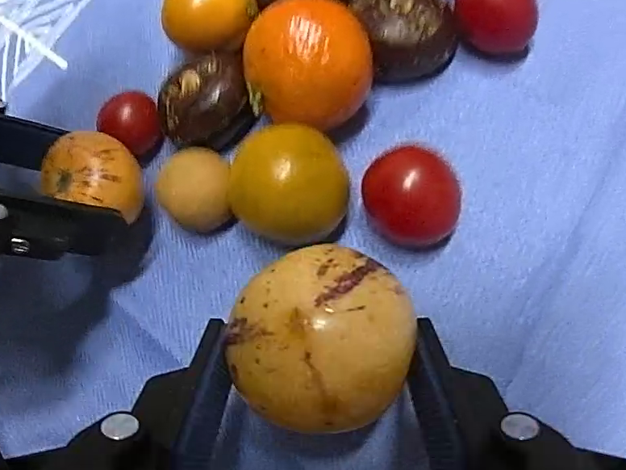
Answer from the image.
Could a parallel gripper set to 0.1 metres close around the tan speckled melon? Yes.
